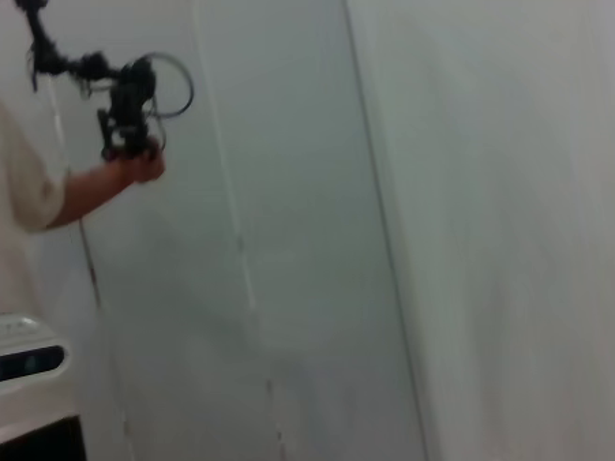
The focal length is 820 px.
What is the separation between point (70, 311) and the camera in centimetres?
190.2

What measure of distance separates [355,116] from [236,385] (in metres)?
0.702

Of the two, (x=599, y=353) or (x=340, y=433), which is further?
(x=340, y=433)

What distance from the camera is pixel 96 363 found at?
6.295 ft

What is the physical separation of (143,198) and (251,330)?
0.403 meters

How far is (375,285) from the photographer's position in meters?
2.007

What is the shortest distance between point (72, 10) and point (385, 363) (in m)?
1.109

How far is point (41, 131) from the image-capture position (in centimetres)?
188.6

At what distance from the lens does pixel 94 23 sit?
75.90 inches

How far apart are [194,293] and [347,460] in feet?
1.836

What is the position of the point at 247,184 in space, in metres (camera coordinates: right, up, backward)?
(-0.143, 0.109, -1.968)

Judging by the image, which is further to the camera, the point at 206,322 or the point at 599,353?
the point at 206,322

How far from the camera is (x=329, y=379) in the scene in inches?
79.24

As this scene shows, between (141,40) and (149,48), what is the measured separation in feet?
0.086

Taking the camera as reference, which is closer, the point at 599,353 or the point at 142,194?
the point at 599,353

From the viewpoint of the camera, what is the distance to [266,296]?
1.981 meters

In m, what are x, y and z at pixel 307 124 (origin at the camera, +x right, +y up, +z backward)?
(0.000, 0.252, -1.974)

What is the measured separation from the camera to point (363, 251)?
2.000m

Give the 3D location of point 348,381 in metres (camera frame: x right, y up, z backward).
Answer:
(0.101, -0.371, -2.018)

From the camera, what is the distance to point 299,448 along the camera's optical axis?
2.009m

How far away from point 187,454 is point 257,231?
559mm
